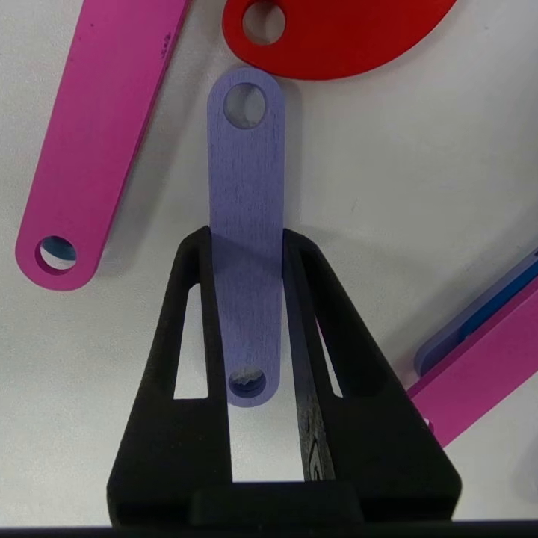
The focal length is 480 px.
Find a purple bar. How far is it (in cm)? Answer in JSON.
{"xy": [245, 224], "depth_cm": 11.3}
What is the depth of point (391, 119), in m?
0.117
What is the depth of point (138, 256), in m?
0.126
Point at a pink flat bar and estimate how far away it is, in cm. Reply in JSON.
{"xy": [98, 134], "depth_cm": 10.6}
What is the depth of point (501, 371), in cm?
12.7
